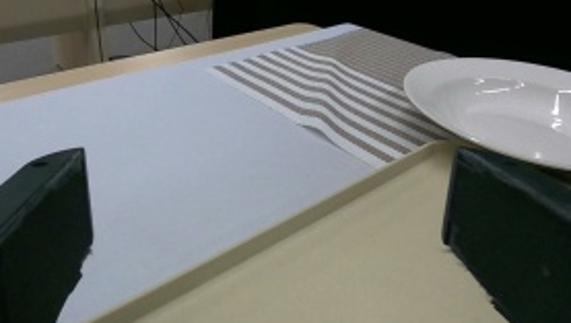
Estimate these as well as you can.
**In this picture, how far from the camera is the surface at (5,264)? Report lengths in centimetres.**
6.1 cm

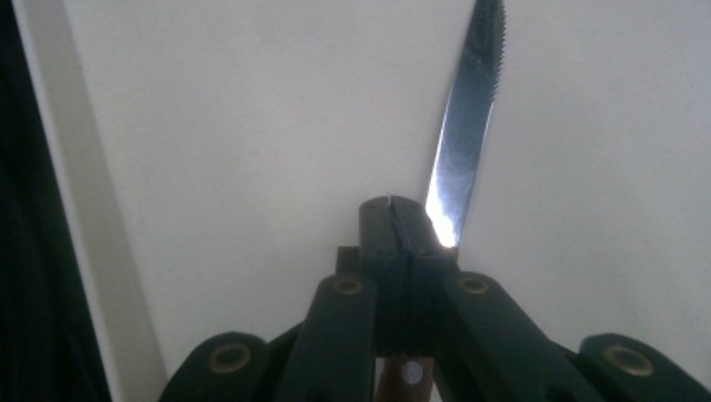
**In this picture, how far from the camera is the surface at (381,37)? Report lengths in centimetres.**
13.3 cm

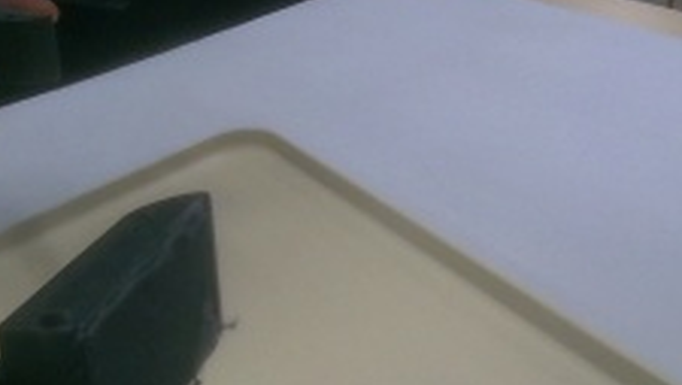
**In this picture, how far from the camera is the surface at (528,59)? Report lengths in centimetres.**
48.3 cm

